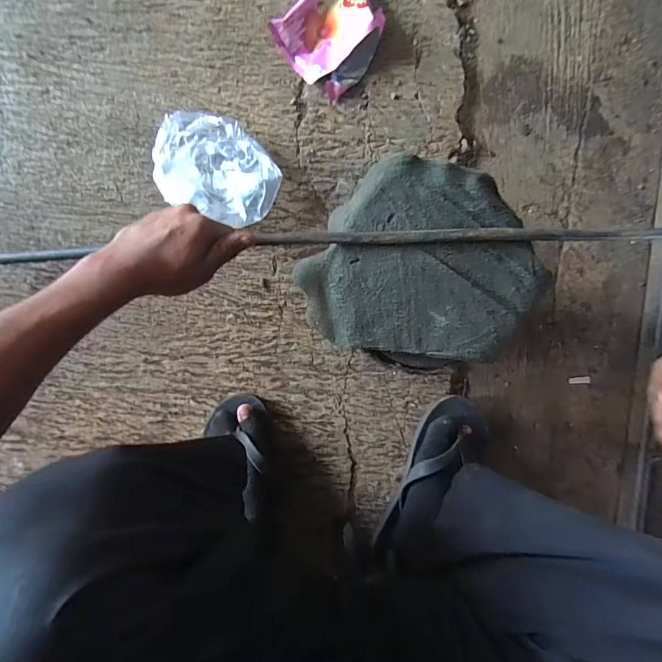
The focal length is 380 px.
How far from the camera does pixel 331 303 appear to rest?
1.274ft

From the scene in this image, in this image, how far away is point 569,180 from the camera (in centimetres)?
60.3

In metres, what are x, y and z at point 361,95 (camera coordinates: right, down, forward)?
(0.044, -0.363, 0.582)

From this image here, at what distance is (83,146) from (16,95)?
0.452ft

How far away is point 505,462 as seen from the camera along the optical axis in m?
0.596

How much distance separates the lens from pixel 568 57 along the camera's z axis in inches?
23.70

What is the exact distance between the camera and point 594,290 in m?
0.611

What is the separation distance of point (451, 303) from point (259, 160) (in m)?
0.360

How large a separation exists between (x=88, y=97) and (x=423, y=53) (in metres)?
0.530

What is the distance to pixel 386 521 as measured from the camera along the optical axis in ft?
1.870

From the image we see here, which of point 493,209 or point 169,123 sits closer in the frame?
point 493,209

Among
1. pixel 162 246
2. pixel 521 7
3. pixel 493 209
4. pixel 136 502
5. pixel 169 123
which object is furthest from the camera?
pixel 521 7

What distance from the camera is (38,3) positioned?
22.68 inches

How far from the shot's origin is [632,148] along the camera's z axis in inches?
24.09

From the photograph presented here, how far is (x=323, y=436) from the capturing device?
58.2 centimetres

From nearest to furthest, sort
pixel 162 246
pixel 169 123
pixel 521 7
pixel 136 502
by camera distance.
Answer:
pixel 136 502 → pixel 162 246 → pixel 169 123 → pixel 521 7

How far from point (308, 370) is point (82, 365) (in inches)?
13.87

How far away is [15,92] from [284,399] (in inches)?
25.62

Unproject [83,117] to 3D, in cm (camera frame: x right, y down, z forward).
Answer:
(-39.6, -34.0, 57.8)

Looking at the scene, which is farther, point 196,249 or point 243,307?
point 243,307

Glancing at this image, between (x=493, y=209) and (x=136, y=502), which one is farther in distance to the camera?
(x=493, y=209)

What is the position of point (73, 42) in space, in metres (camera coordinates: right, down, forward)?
(-0.412, -0.460, 0.576)

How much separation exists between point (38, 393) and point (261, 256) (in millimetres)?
408
